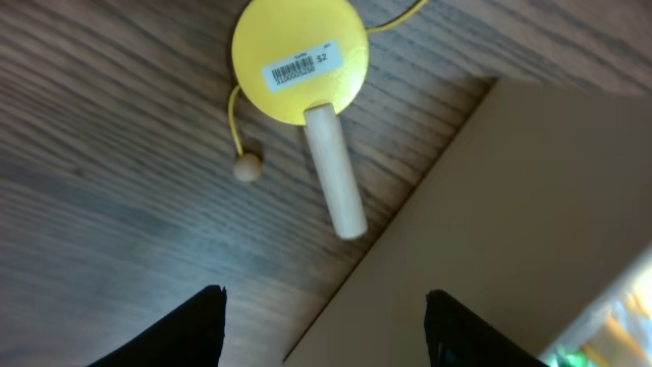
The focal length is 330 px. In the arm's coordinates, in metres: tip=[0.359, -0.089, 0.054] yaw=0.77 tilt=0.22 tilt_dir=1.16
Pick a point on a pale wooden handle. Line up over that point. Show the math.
Pale wooden handle: pixel (324, 134)
Going straight down, the gripper lands at: (297, 206)
Offset right in the image ≈ 0.009 m
Offset up in the image ≈ 0.037 m
Image right, in the arm's axes = (cos(yaw), sin(yaw)) = (cos(0.77), sin(0.77)) = (0.718, 0.696)
Image up, in the arm's axes = (-sin(yaw), cos(yaw)) = (-0.696, 0.718)
Move = offset right × image right + offset up × image up = 0.009 × (0.718, 0.696) + 0.037 × (-0.696, 0.718) = (-0.019, 0.033) m
Target = tip + move = (0.359, -0.089) + (-0.019, 0.033) = (0.340, -0.056) m
Distance to move = √((-0.019)² + 0.033²) = 0.038 m
Lined up to begin with (within 0.02 m)? 0.038 ≥ 0.02, so no
